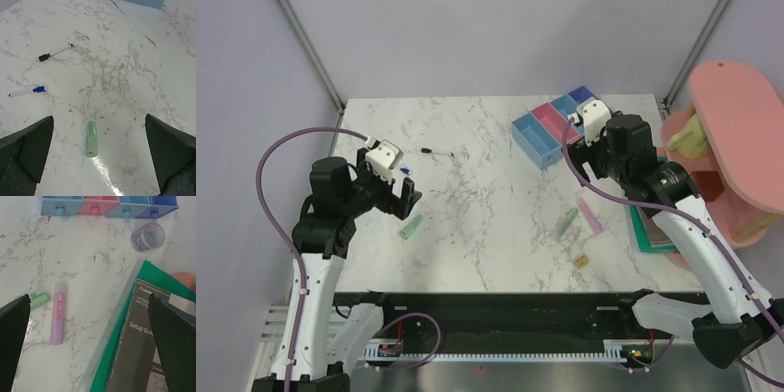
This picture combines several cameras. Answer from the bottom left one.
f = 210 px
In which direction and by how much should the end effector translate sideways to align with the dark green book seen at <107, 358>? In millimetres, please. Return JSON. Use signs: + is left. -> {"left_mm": -35}
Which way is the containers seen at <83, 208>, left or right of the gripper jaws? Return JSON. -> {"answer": "left"}
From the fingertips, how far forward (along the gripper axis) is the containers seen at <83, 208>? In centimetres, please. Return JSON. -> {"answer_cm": 28.8}
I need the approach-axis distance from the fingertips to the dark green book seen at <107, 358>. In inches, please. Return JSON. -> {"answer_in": 2.1}
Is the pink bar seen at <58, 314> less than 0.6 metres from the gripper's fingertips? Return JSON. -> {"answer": true}
